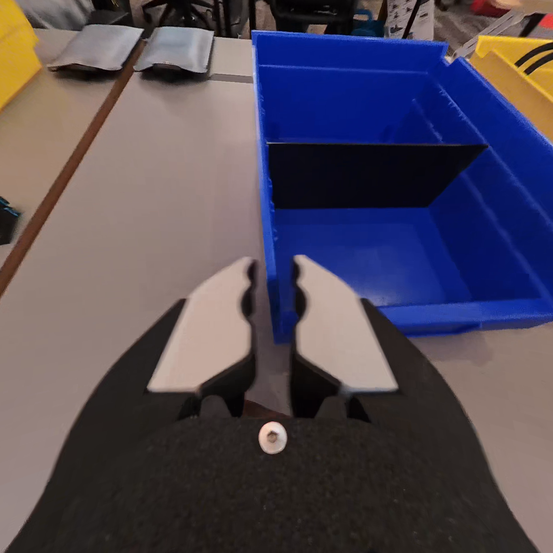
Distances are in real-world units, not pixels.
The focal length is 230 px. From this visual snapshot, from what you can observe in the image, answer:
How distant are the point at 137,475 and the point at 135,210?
26.0 centimetres

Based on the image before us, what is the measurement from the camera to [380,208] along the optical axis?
264 mm

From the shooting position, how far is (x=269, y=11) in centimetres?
240.8

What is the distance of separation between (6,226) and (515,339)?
48.7 cm

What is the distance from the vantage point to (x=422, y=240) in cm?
24.6

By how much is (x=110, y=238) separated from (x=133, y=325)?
99 mm

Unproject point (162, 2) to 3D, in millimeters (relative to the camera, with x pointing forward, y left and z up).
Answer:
(2007, 986, 2369)

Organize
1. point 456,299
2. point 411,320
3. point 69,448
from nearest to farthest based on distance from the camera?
point 69,448 → point 411,320 → point 456,299

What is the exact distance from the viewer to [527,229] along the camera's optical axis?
174 millimetres

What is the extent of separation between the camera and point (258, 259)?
0.226m

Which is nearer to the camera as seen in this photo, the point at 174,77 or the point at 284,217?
the point at 284,217

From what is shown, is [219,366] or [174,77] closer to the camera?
[219,366]

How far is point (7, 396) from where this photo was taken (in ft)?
0.540

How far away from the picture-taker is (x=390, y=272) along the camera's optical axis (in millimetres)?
226

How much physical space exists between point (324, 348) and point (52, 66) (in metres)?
0.590

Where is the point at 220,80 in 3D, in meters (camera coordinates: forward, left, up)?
(0.387, 0.093, 0.327)

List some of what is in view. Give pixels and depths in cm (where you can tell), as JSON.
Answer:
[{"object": "empty blue bin", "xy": [389, 269], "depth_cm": 22.7}, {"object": "yellow bin", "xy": [514, 60]}, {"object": "grey table", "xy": [149, 209], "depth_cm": 24.8}]

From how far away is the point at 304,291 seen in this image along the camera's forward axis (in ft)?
0.322
